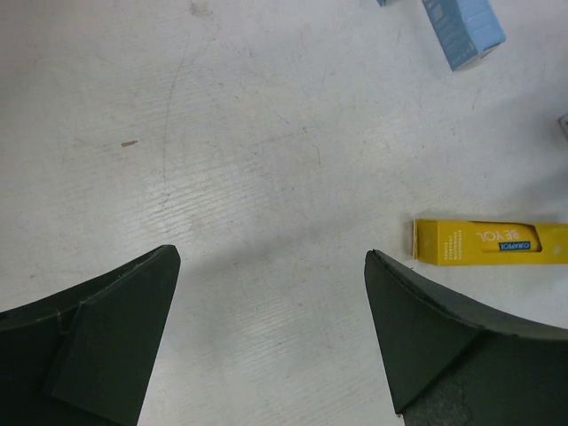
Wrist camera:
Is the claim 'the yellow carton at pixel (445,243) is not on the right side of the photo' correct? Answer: No.
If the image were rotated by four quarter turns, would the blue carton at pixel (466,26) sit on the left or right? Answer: Right.
